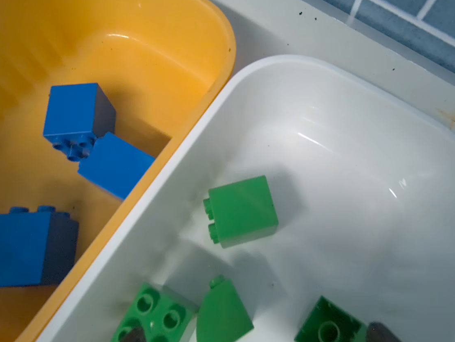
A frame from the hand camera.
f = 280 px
The white container at 343,146 is positioned to the gripper's right.
Ignoring sideways offset, the white container at 343,146 is ahead of the fingertips along the gripper's pointing direction by 13.8 cm.
As shown by the wrist cam, the gripper reaches the white container at 343,146 in aim by moving up.
